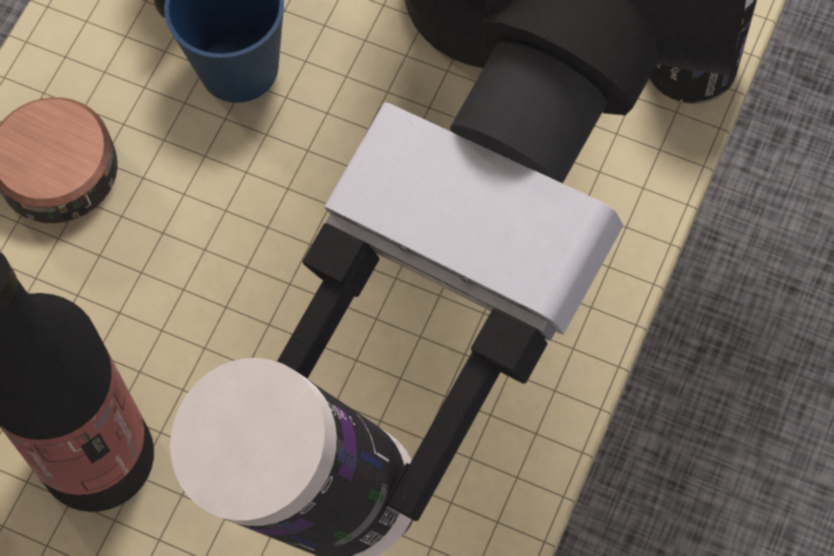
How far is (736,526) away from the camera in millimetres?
1819

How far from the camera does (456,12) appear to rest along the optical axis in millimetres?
1248

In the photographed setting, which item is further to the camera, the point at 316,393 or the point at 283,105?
the point at 283,105

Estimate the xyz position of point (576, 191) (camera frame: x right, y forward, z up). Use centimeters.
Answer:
(7.2, 79.5, 3.9)

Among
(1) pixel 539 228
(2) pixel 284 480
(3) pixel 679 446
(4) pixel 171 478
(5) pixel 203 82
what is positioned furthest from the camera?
(3) pixel 679 446

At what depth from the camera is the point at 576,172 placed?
1234 millimetres

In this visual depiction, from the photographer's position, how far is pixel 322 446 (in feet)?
2.32

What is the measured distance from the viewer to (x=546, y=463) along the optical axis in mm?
1151

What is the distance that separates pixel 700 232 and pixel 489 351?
1.20 meters

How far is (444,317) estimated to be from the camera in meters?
1.19

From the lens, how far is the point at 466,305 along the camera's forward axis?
3.927 feet

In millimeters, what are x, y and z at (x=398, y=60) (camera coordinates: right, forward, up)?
(-13, 1274, 157)

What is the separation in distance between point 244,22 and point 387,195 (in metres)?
0.48

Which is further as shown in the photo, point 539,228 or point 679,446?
point 679,446

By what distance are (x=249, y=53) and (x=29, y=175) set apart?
174 mm

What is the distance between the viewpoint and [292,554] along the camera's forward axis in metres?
1.13

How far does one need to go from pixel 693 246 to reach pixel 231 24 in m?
0.82
